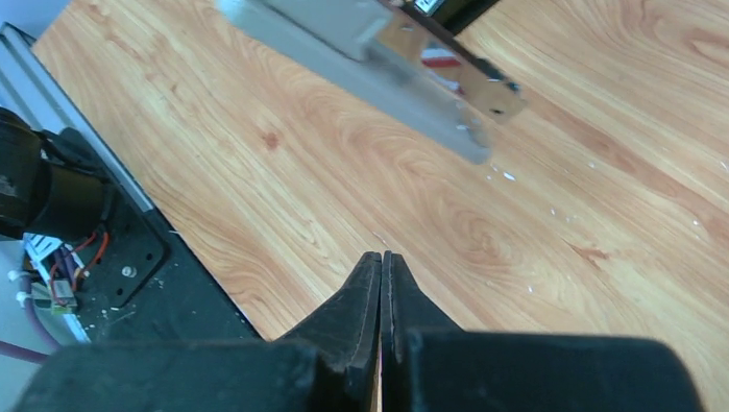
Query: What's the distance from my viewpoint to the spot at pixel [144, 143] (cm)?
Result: ~43.6 centimetres
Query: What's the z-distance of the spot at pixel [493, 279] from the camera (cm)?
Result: ~29.7 centimetres
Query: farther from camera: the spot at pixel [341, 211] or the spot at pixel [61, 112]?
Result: the spot at pixel [61, 112]
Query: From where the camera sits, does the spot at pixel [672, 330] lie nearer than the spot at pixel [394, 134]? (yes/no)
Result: yes
